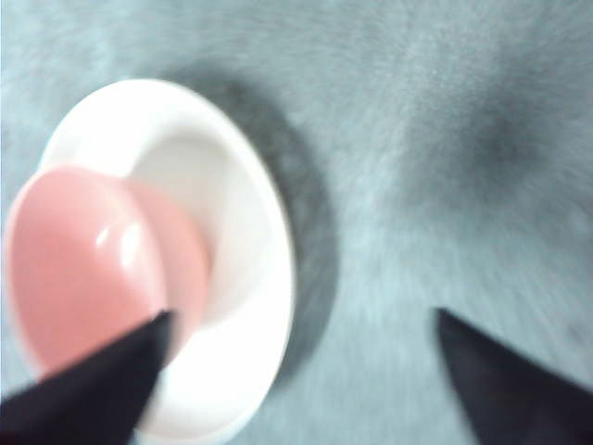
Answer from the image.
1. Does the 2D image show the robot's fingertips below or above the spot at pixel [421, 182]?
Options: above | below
below
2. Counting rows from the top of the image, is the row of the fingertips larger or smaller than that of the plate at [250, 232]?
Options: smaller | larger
larger
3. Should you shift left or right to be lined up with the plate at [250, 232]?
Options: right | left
left
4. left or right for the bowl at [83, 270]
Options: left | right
left
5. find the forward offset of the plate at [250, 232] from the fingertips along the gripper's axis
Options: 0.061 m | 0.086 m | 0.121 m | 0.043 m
0.086 m
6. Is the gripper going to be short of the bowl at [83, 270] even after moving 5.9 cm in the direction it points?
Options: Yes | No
Yes
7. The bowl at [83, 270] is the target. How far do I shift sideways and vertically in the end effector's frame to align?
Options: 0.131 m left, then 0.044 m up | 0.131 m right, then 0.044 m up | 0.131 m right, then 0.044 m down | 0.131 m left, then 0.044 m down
0.131 m left, then 0.044 m down
